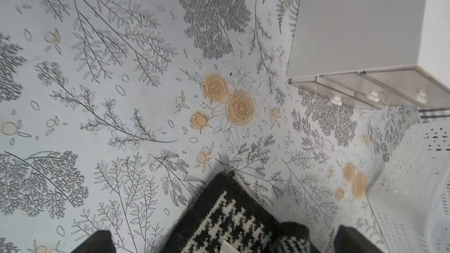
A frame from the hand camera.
**Question:** Is the basket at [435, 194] within a radius of 0.5 metres around the gripper fingertips?
**Answer:** yes

